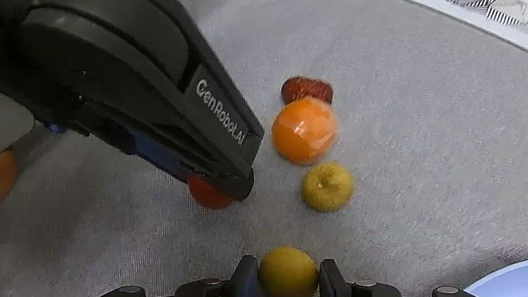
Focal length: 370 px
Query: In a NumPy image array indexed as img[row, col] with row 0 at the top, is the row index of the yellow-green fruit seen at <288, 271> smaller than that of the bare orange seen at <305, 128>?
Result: No
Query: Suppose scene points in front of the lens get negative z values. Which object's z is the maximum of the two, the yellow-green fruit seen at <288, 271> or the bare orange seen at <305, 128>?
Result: The yellow-green fruit
